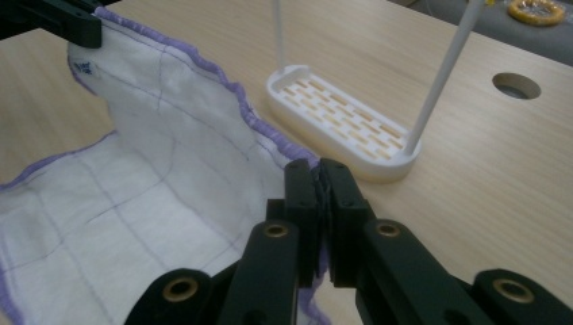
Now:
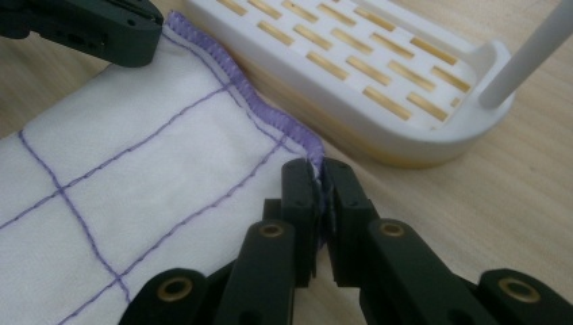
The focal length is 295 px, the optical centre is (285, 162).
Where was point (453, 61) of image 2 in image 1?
[399, 137]
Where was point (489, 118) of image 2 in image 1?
[408, 158]
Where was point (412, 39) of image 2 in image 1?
[380, 126]
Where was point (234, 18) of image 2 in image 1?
[296, 107]
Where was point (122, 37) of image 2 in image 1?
moved
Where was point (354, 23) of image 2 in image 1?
[353, 116]
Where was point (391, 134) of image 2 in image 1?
[365, 162]
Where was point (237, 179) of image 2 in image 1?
hidden
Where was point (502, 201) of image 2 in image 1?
[419, 201]
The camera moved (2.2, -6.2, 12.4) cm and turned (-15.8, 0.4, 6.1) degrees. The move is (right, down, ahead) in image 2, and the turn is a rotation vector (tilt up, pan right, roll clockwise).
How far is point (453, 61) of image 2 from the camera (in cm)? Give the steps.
Same point in image 1: (399, 137)
Lens distortion: small
Without the rotation = (399, 137) rotated by (15.8, -0.4, -6.1) degrees = (397, 38)
Parallax in x = 397 - 453 = -56 px
Pixels from centre = 397 - 285 = 112 px
Depth = (focal length · move right - pixels from centre · move ahead) / parallax = (295 · 2.2 - 112 · 12.4) / (-56) = (649 - 1388.8) / (-56) = -739.8 / (-56) = 13.2 cm
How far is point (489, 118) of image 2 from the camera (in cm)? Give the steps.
Same point in image 1: (408, 158)
Lens distortion: small
Without the rotation = (408, 158) rotated by (15.8, -0.4, -6.1) degrees = (406, 61)
Parallax in x = 406 - 489 = -83 px
Pixels from centre = 406 - 285 = 121 px
Depth = (focal length · move right - pixels from centre · move ahead) / parallax = (295 · 2.2 - 121 · 12.4) / (-83) = (649 - 1500.4) / (-83) = -851.4 / (-83) = 10.3 cm
